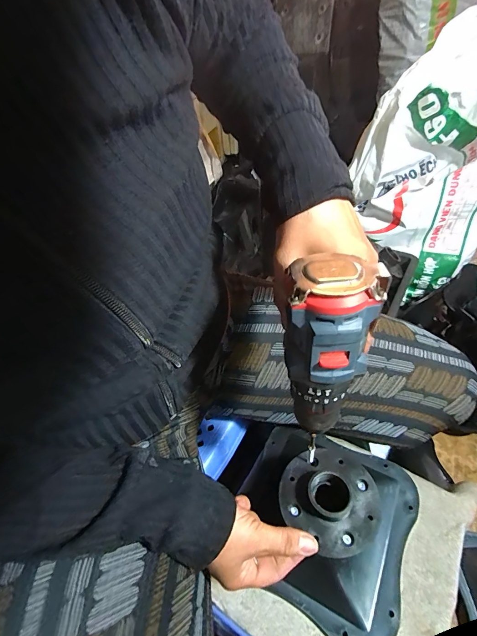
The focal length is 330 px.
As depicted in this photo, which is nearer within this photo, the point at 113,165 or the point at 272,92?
the point at 113,165

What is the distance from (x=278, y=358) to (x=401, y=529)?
9.16 inches

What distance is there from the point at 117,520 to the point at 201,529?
0.213 ft

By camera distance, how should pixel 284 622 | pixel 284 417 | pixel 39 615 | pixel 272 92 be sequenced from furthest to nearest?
pixel 284 417 > pixel 284 622 > pixel 272 92 > pixel 39 615

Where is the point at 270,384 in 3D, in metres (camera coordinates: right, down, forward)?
(0.040, 0.083, 0.407)

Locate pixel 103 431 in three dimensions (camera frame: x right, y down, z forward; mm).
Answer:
(-117, 99, 287)

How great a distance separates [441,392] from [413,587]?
20.3 cm

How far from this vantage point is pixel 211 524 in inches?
10.38

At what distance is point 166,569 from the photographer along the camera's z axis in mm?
267

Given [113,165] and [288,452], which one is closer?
[113,165]

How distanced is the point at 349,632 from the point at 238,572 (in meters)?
0.14

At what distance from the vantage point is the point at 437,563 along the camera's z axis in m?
0.34

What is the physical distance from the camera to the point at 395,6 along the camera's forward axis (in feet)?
3.90

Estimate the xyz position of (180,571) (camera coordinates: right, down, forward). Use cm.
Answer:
(-4.9, 21.4, 27.6)

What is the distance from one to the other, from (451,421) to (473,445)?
1.241 feet

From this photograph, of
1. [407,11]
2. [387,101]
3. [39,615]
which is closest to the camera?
[39,615]

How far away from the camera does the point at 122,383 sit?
0.830 feet

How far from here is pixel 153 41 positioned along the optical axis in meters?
0.17

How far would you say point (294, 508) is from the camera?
32.5 cm

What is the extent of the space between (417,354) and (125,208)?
36.2 cm

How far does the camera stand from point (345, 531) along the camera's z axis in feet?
1.00

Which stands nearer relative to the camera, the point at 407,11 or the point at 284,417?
the point at 284,417

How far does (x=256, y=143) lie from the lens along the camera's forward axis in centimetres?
28.2
